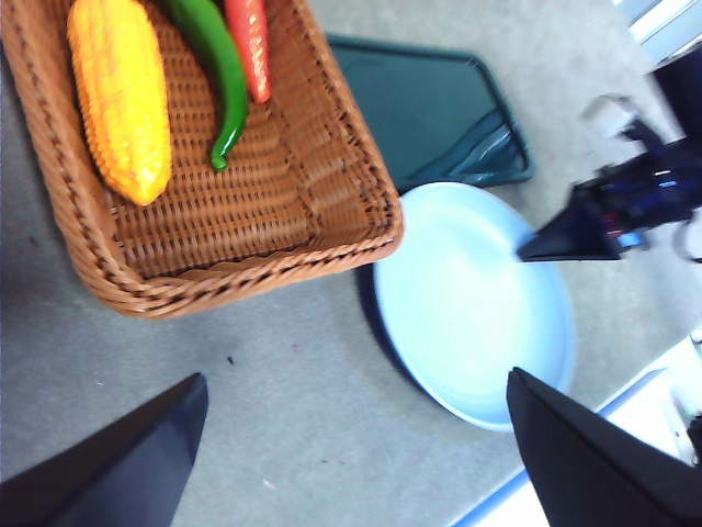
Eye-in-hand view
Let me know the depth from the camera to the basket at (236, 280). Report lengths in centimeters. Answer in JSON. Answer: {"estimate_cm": 25.0}
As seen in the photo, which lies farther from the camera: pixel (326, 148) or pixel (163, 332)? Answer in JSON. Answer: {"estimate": "pixel (326, 148)"}
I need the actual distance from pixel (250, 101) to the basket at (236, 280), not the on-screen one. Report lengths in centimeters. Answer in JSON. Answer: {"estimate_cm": 17.5}
